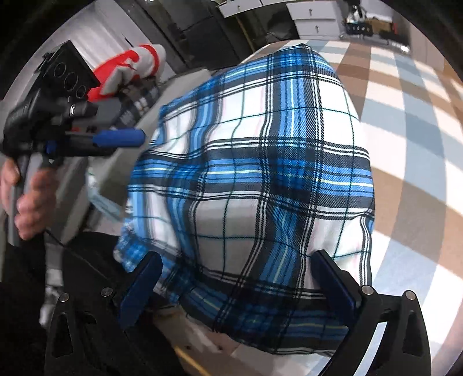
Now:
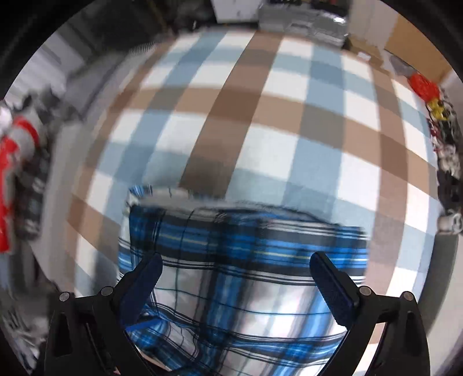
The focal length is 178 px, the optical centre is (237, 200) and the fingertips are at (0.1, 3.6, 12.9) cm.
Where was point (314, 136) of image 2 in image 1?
[419, 142]
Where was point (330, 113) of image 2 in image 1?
[426, 122]
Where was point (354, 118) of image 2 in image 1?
[446, 131]
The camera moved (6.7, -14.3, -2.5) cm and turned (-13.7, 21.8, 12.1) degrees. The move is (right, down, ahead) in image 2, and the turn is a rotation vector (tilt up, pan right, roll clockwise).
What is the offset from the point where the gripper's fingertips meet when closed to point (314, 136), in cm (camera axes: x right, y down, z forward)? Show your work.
Match in image 1: (419, 142)
Lens distortion: too large to triangulate
Depth ≈ 20.7 cm
Right of the camera ≈ 10.1 cm
Down from the camera ≈ -8.3 cm
Offset = (right, down, depth) - fingertips = (10.1, -8.3, 20.7) - (0.1, 3.6, 12.9) = (10.0, -11.9, 7.8) cm
Between the fingers? no
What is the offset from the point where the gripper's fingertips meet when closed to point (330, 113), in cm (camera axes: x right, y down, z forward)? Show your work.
Match in image 1: (426, 122)
Lens distortion: too large to triangulate
Depth ≈ 20.9 cm
Right of the camera ≈ 13.5 cm
Down from the camera ≈ -12.5 cm
Offset = (right, down, depth) - fingertips = (13.5, -12.5, 20.9) - (0.1, 3.6, 12.9) = (13.4, -16.1, 8.0) cm
Between the fingers? no
